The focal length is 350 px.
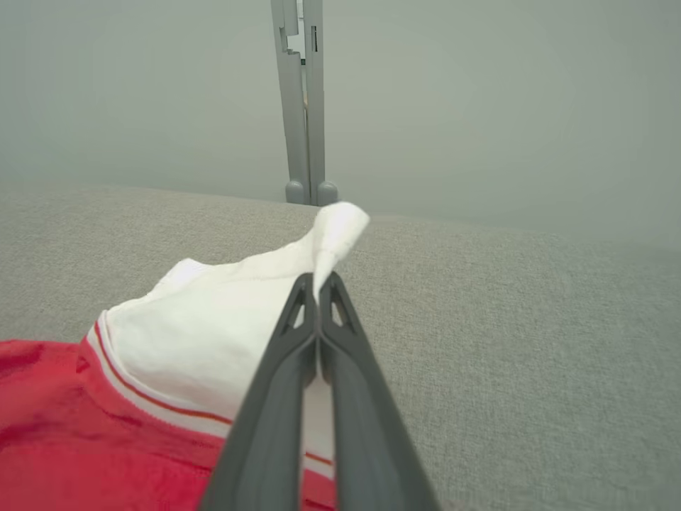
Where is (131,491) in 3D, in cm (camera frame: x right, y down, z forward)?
(-10.0, 11.4, 15.7)

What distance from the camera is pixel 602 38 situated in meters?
0.474

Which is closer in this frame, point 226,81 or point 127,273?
point 127,273

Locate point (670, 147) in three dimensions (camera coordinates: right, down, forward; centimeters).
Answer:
(47.9, -15.8, 53.7)

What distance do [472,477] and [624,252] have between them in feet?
0.932

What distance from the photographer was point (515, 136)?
1.886ft

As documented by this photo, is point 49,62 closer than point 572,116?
No

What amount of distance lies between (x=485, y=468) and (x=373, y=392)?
159mm

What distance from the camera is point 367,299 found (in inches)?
10.67

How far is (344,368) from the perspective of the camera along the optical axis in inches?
2.86

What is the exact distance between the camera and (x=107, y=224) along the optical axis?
1.142ft

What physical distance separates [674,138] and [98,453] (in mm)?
755

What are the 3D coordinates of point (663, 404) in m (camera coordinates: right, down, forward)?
(0.191, 0.089, 0.218)

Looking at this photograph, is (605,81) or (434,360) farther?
(605,81)

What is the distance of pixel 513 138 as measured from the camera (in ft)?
1.892

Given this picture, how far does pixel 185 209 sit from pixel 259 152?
33.0 cm

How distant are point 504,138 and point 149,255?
1.789ft

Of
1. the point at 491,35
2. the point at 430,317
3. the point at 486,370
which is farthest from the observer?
the point at 491,35

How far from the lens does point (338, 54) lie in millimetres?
548

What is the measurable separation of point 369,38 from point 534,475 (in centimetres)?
55.8

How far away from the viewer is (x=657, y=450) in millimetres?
197

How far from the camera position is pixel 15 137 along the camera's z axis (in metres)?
0.770

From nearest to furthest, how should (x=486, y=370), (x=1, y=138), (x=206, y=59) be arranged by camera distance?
(x=486, y=370)
(x=206, y=59)
(x=1, y=138)
